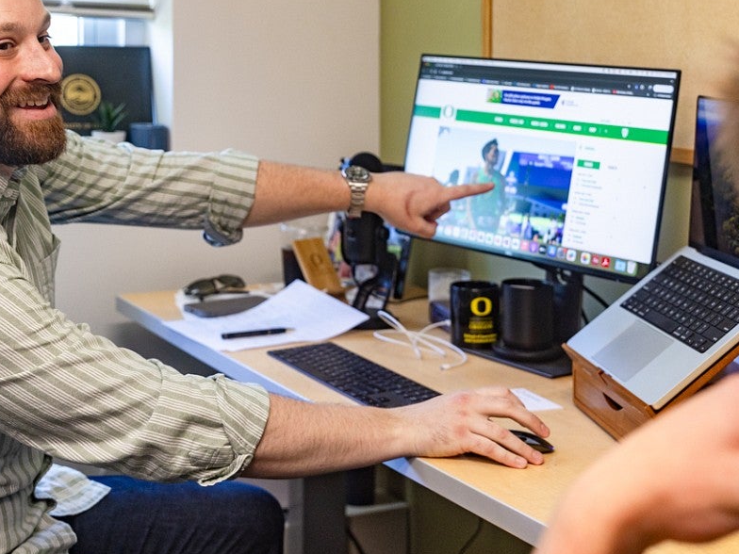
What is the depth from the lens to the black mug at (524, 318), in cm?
204.9
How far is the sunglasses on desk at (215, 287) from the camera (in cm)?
269.5
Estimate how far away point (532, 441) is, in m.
1.61
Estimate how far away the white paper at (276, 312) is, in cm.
238.9
